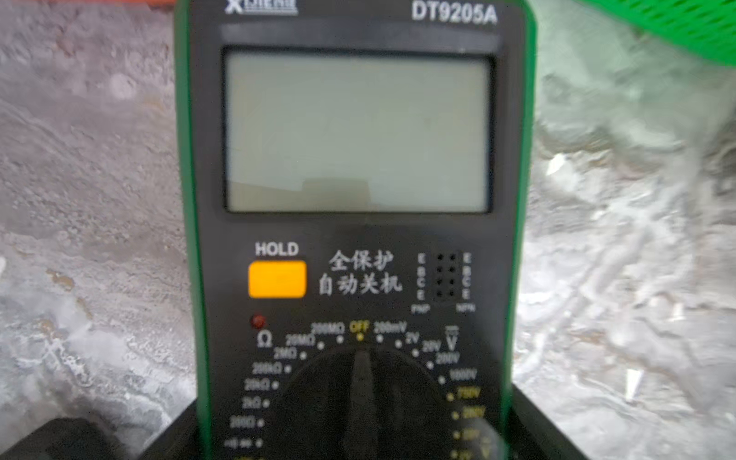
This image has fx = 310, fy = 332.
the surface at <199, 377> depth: 72 mm.
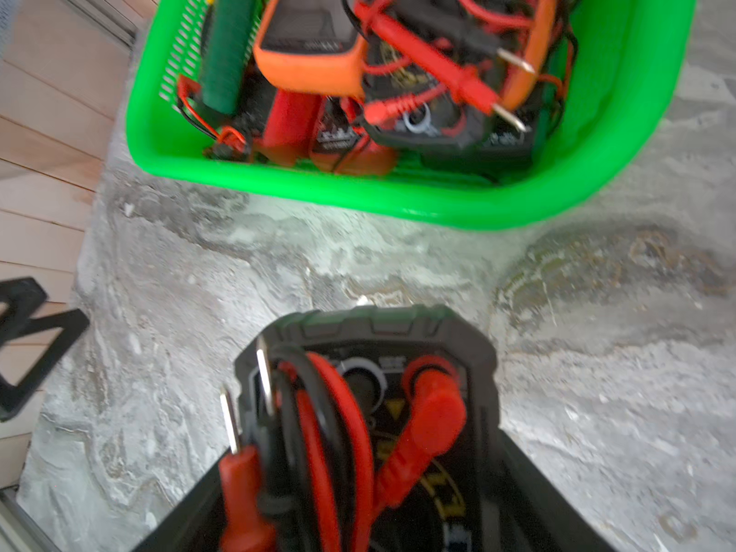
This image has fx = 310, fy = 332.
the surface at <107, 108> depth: 531 mm.
